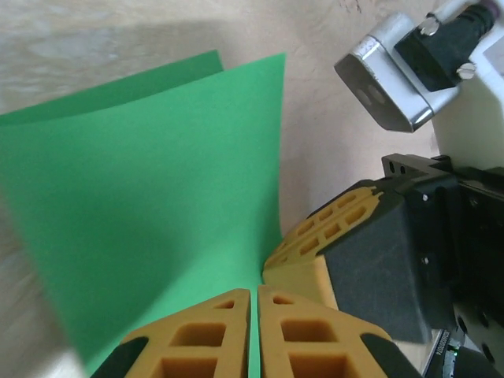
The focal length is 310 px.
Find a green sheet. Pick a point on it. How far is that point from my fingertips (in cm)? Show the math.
Where the fingertips would meet: pixel (251, 299), depth ≈ 9.4 cm
Green sheet: pixel (138, 184), depth ≈ 10.2 cm
Ahead = object depth − fingertip depth = 10.2 − 9.4 = 0.8 cm
Right of the fingertips ≈ -3.7 cm
Down from the fingertips ≈ -3.5 cm
Distance = √(ahead² + right² + down²) = √(0.8² + (-3.7)² + (-3.5)²) = 5.2 cm
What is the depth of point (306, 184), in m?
0.171
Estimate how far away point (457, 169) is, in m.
0.139
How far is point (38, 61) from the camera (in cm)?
8.2
